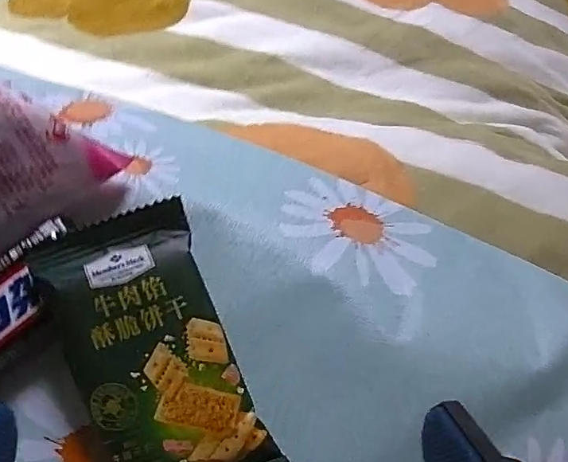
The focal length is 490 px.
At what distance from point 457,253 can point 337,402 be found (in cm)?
8.1

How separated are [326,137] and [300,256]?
9.32 inches

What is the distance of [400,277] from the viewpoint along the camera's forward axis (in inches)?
6.93

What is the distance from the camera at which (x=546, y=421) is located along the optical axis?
14.9cm

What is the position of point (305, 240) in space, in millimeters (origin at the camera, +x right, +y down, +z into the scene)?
(8, 4, 179)

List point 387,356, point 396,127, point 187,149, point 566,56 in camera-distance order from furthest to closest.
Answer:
point 566,56 → point 396,127 → point 187,149 → point 387,356

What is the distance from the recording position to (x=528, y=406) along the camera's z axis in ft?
0.495

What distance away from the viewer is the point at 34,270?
136 mm

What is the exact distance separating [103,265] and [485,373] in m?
0.133

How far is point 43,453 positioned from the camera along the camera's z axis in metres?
0.128

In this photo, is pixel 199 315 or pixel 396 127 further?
pixel 396 127

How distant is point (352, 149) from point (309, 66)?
0.155m

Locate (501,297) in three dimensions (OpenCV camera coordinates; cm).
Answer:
(8.5, 2.4, 17.5)

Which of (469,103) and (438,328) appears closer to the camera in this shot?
(438,328)

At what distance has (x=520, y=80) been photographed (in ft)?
1.699

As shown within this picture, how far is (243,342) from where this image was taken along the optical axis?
155 mm

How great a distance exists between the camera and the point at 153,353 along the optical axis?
5.28 inches
